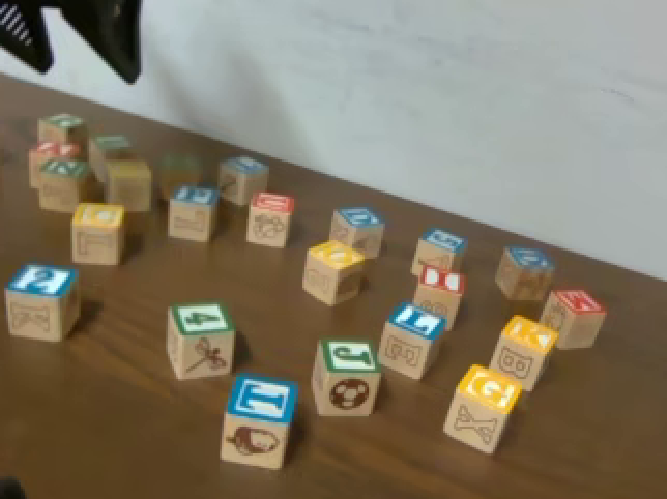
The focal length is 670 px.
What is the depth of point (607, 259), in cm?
61.4
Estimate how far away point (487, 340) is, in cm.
46.3
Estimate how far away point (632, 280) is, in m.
0.592
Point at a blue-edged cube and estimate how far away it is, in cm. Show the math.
Pixel: (259, 406)
Endpoints: (249, 465), (267, 378)
Size in pixels = √((267 - 249)² + (465 - 378)²) = 89 px
Physical size ≈ 4.2 cm
Distance = focal length · physical size / size in pixels = 670 · 4.2 / 89 = 31.6 cm
